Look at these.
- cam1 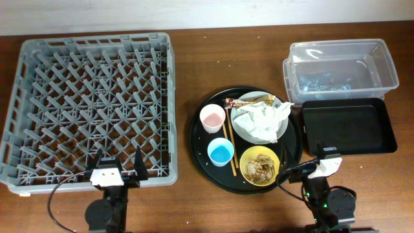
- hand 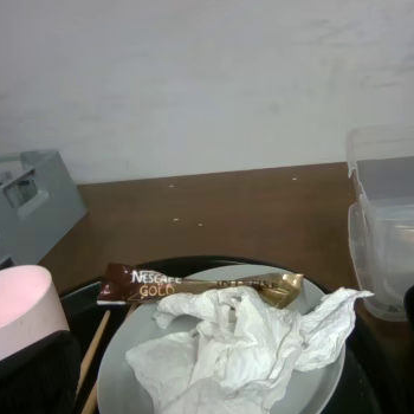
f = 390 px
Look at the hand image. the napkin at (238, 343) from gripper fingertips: 9 inches
